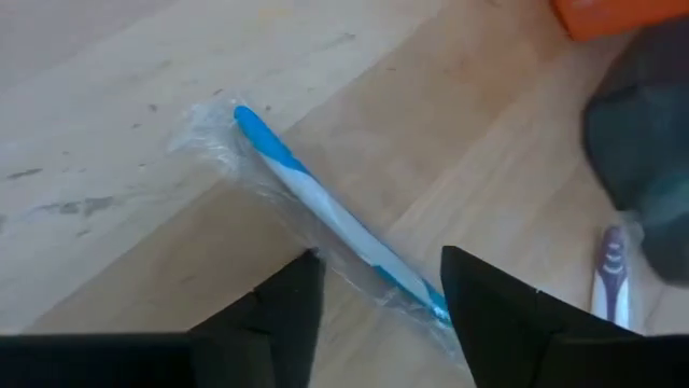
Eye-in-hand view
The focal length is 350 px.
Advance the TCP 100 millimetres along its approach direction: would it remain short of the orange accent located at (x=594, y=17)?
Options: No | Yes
No
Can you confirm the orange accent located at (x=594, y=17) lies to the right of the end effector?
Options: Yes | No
Yes
